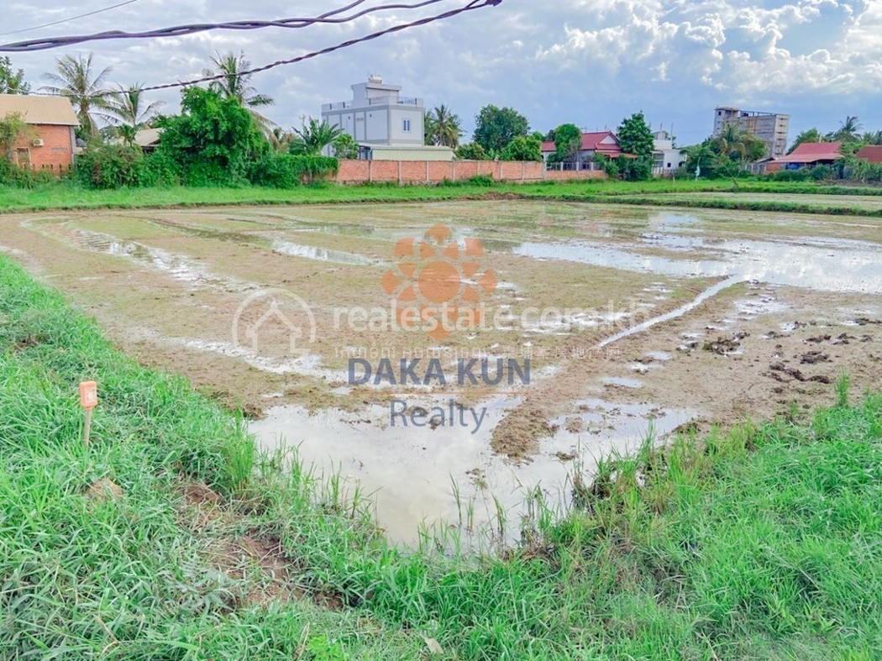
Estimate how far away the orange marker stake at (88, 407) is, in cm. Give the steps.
Opposite edges: (83, 381), (88, 445)
Actual size ≈ 28.5 cm
Apparent size = √((88 - 83)² + (445 - 381)²) = 64 px
Focal length ≈ 610 px
Depth = focal length · actual size / apparent size = 610 · 28.5 / 64 = 271.6 cm
